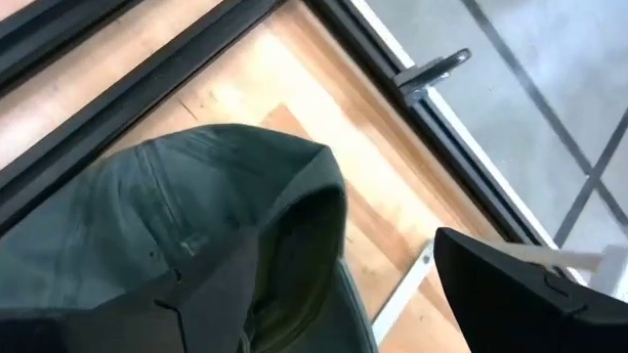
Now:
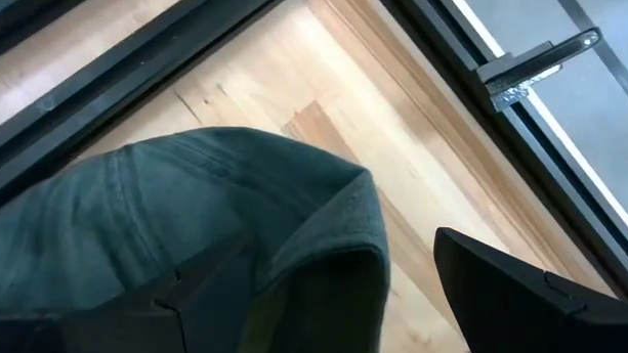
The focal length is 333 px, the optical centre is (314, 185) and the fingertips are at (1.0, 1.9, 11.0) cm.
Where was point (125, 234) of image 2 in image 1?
[156, 205]
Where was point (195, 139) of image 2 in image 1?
[200, 134]
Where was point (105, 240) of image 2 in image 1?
[140, 212]
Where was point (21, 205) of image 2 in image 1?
[72, 188]
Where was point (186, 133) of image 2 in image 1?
[192, 130]
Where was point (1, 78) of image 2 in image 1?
[39, 92]
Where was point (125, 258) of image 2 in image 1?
[155, 224]
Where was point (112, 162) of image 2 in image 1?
[141, 152]
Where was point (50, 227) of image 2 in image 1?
[100, 203]
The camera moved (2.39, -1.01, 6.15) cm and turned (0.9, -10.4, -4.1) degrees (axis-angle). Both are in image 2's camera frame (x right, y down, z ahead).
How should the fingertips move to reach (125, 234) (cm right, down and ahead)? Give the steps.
Same point in image 1: (156, 205)
Lens distortion: small
Corrected for the turn = (156, 205) rotated by (-0.9, 10.4, 4.1) degrees = (224, 200)
Disparity in x = 224 - 125 = 99 px
Pixels from centre = 224 - 314 = -90 px
Depth = (focal length * move right - pixels from centre * move ahead) / disparity = (333 * 2.39 - (-90) * 6.15) / 99 = (795.87 - (-553.5)) / 99 = 1349.37 / 99 = 13.6 cm
Right of the camera = (x - centre x) * depth / focal length = (125 - 314) * 13.6 / 333 = -7.7 cm
Down from the camera = (y - centre y) * depth / focal length = (234 - 185) * 13.6 / 333 = 2.0 cm
Offset = (right, down, depth) - fingertips = (-7.7, 2.0, 13.6) - (1.0, 1.9, 11.0) = (-8.7, 0.1, 2.6) cm
Between the fingers? no
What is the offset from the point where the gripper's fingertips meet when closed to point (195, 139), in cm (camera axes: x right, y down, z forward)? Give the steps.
Same point in image 1: (200, 134)
Lens distortion: small
Corrected for the turn = (200, 134) rotated by (-0.9, 10.4, 4.1) degrees = (268, 136)
Disparity in x = 268 - 195 = 73 px
Pixels from centre = 268 - 314 = -46 px
Depth = (focal length * move right - pixels from centre * move ahead) / disparity = (333 * 2.39 - (-46) * 6.15) / 73 = (795.87 - (-282.9)) / 73 = 1078.77 / 73 = 14.8 cm
Right of the camera = (x - centre x) * depth / focal length = (195 - 314) * 14.8 / 333 = -5.3 cm
Down from the camera = (y - centre y) * depth / focal length = (139 - 185) * 14.8 / 333 = -2.0 cm
Offset = (right, down, depth) - fingertips = (-5.3, -2.0, 14.8) - (1.0, 1.9, 11.0) = (-6.3, -3.9, 3.8) cm
Between the fingers? no
